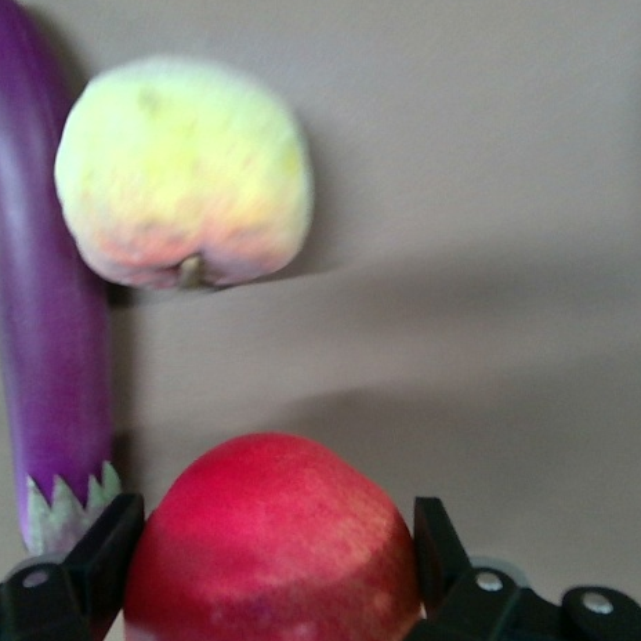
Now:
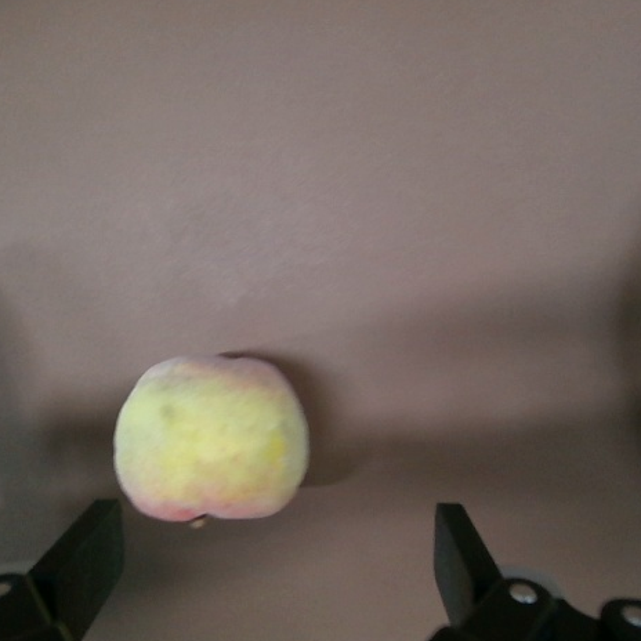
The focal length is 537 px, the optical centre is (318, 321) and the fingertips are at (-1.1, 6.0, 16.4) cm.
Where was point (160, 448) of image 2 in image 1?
[141, 147]
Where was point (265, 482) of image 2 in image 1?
[282, 205]
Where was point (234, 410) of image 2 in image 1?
[240, 104]
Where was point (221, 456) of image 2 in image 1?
[228, 157]
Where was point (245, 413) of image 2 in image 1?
[254, 109]
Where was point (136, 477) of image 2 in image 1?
[102, 196]
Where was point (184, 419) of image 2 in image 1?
[174, 107]
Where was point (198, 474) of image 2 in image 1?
[197, 181]
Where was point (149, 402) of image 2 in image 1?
[120, 91]
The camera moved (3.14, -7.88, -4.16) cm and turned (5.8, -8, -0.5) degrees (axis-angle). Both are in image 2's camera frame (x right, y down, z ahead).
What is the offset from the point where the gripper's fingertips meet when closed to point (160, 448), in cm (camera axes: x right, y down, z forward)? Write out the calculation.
Match in image 1: (141, 147)
Lens distortion: small
Corrected for the turn = (141, 147) rotated by (-5.8, 8, 0.5) degrees = (226, 209)
Disparity in y = 209 - 448 = -239 px
Pixels from centre = 209 - 321 = -112 px
Depth = (focal length * move down - pixels from centre * move ahead) / disparity = (537 * (-7.88) - (-112) * (-4.16)) / (-239) = (-4231.56 - 465.92) / (-239) = -4697.48 / (-239) = 19.7 cm
Right of the camera = (x - centre x) * depth / focal length = (160 - 318) * 19.7 / 537 = -5.8 cm
Down from the camera = (y - centre y) * depth / focal length = (448 - 321) * 19.7 / 537 = 4.7 cm
From the fingertips = (right, down, depth) - fingertips = (-5.8, 4.7, 19.7) - (-1.1, 6.0, 16.4) = (-4.7, -1.3, 3.3) cm
If I closed now, would that point be between the fingertips? no
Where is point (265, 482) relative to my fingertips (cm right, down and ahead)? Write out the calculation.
Match in image 1: (282, 205)
Lens distortion: small
Corrected for the turn = (282, 205) rotated by (-5.8, 8, 0.5) degrees = (358, 261)
Disparity in y = 261 - 482 = -221 px
Pixels from centre = 261 - 321 = -60 px
Depth = (focal length * move down - pixels from centre * move ahead) / disparity = (537 * (-7.88) - (-60) * (-4.16)) / (-221) = (-4231.56 - 249.6) / (-221) = -4481.16 / (-221) = 20.3 cm
Right of the camera = (x - centre x) * depth / focal length = (265 - 318) * 20.3 / 537 = -2.0 cm
Down from the camera = (y - centre y) * depth / focal length = (482 - 321) * 20.3 / 537 = 6.1 cm
From the fingertips = (right, down, depth) - fingertips = (-2.0, 6.1, 20.3) - (-1.1, 6.0, 16.4) = (-0.9, 0.1, 3.9) cm
If I closed now, would that point be between the fingertips? no
